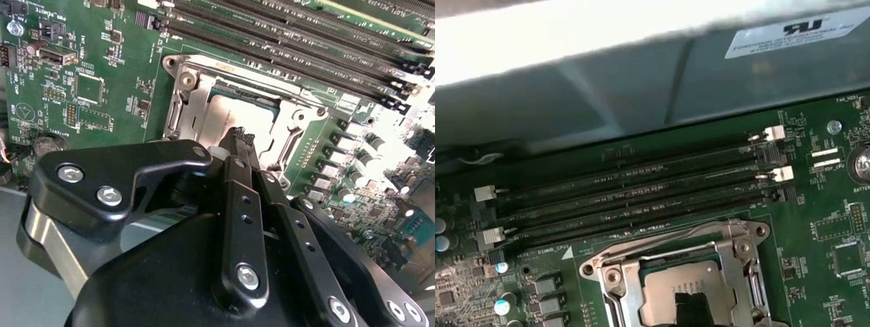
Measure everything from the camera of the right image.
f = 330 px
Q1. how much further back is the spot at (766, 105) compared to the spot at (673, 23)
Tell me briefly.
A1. The spot at (766, 105) is farther by 0.14 metres.

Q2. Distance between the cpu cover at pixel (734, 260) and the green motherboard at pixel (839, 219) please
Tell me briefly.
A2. Estimated: 0.06 metres.

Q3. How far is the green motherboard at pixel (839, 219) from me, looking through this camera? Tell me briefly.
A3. About 0.18 metres from the camera.

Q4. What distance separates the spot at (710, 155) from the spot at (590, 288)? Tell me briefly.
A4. I'd say 0.09 metres.

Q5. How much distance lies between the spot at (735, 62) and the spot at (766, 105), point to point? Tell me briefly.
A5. Close to 0.10 metres.

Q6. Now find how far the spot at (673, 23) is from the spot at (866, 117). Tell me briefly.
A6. About 0.19 metres, straight-line.

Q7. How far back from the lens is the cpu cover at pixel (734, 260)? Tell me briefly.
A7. 0.17 metres.

